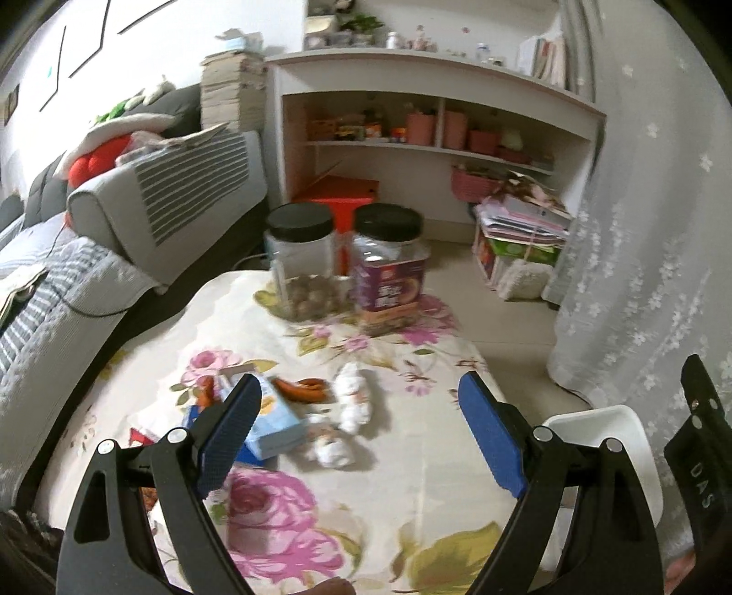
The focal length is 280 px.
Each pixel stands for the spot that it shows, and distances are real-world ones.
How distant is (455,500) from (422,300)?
33.1 centimetres

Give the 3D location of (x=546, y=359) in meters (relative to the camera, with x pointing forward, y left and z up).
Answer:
(0.690, -0.546, -0.166)

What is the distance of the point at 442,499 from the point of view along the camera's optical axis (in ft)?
0.74

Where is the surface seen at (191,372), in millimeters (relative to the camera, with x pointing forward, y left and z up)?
(338, 241, -98)

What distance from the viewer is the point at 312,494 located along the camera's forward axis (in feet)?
0.76

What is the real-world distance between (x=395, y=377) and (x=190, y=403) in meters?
0.27

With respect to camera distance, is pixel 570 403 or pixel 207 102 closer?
pixel 570 403

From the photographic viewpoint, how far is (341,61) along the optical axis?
539 mm

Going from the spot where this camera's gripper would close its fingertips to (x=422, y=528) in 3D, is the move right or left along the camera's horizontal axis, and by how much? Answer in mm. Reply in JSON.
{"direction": "right", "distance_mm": 59}

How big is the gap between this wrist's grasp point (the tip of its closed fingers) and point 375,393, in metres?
0.21

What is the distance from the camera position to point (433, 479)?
24.4 centimetres

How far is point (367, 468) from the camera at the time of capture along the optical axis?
25.6 centimetres

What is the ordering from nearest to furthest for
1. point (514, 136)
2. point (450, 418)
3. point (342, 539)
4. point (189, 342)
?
1. point (342, 539)
2. point (450, 418)
3. point (189, 342)
4. point (514, 136)

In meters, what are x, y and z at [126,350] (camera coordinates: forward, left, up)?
(0.359, 0.410, -0.082)

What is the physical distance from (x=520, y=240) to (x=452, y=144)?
1.423ft

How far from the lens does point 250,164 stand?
0.89m

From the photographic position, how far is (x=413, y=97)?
2.738ft

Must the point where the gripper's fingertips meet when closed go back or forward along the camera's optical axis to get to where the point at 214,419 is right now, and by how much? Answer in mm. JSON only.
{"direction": "back", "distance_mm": 53}

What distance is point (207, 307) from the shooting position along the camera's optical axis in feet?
1.47

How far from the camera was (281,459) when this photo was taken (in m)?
0.26

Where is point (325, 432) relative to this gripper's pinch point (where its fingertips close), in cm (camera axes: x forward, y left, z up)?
(12.6, 3.5, -9.3)

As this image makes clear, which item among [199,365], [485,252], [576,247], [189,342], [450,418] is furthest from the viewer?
[485,252]

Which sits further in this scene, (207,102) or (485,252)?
(485,252)

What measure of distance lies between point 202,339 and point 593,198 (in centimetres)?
99.8

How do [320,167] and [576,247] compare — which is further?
[320,167]

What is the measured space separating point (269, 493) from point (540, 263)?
971 millimetres

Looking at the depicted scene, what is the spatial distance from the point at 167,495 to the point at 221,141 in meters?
0.94
